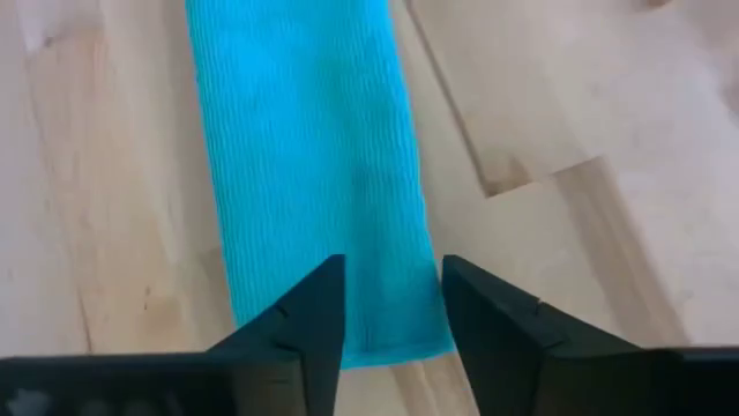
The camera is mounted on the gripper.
required lateral move for the blue towel seen at (306, 109) = left
remaining TCP advance to the blue towel seen at (306, 109) (mm) = 47
Up/down (gripper camera) from the tool axis to the blue towel seen at (306, 109) = up
